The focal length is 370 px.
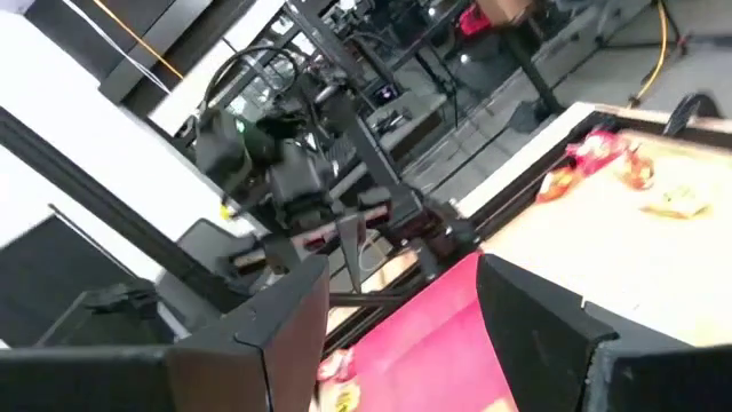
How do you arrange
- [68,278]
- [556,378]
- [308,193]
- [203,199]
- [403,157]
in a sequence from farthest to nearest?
[203,199] > [68,278] > [403,157] > [308,193] > [556,378]

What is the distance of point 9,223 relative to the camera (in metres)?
2.011

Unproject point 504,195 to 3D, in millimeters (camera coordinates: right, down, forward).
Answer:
(256, -21, 721)

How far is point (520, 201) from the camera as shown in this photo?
676mm

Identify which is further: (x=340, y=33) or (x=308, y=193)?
(x=340, y=33)

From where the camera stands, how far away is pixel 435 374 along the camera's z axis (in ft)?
1.773

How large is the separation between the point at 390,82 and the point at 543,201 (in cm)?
100.0

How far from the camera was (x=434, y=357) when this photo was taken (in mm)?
564

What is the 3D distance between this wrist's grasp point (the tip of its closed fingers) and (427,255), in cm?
62.0

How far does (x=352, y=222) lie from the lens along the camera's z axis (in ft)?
1.302

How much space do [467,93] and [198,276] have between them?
3.367 meters

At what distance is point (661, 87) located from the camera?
1.965 m

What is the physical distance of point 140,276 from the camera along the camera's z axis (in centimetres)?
232.3

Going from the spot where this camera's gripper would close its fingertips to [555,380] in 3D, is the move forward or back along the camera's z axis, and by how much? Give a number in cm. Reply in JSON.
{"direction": "back", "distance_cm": 4.1}

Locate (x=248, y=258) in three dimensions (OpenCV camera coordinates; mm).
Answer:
(-131, 55, 390)

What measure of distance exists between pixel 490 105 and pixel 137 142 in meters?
3.188

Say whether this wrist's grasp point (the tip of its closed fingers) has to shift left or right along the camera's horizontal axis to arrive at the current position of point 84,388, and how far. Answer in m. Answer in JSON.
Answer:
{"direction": "left", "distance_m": 0.039}

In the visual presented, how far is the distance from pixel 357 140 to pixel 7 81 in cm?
364.6

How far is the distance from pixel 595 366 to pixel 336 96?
622mm

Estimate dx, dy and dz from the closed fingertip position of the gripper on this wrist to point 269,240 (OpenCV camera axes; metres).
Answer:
(-0.117, 0.017, 0.271)

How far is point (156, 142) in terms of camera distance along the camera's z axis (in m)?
3.288

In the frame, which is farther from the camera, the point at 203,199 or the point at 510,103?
the point at 203,199

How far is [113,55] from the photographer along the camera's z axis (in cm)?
302.7

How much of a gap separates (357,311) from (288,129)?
46.7cm

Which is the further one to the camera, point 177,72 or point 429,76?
point 429,76

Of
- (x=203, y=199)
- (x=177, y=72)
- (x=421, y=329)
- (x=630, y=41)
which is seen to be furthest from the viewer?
(x=203, y=199)

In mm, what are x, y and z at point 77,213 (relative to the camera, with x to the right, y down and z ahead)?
(-1804, 46, 2237)
